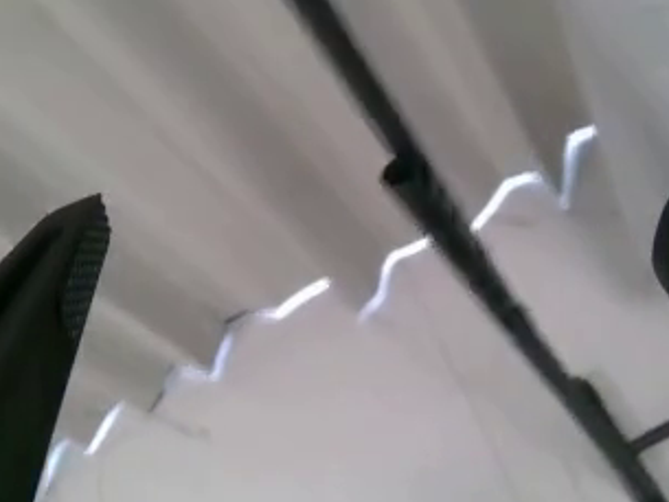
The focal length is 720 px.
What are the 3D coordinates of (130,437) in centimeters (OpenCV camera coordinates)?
(-44.3, 40.2, 152.9)

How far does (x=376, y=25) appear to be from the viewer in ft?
3.545

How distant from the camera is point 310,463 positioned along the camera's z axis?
1.294m

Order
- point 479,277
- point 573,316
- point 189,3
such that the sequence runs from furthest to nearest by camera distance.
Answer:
1. point 573,316
2. point 189,3
3. point 479,277

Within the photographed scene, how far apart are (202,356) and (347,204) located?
1.386 ft

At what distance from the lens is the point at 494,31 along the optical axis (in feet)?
3.658

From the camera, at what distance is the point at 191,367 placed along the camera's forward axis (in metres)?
1.423

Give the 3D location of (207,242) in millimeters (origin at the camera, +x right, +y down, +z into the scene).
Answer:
(-224, -15, 1231)

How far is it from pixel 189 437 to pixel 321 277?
1.474 ft

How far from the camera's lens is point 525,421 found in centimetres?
114.1

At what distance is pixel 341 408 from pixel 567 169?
618 millimetres

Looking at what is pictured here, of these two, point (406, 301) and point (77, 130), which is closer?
point (77, 130)

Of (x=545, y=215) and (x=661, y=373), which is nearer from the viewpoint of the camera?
(x=661, y=373)

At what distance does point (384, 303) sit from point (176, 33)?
2.223 feet

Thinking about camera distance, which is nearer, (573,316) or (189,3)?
(189,3)

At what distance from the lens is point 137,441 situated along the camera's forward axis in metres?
1.549

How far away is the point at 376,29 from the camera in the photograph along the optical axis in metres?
1.086

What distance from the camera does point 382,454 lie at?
1.231 m

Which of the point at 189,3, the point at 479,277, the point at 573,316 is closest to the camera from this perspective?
the point at 479,277

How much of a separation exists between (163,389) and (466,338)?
2.011ft

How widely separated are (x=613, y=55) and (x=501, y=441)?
0.709m

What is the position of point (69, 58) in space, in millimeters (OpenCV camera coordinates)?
(-360, -260, 943)

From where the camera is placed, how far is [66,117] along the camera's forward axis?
0.998 metres
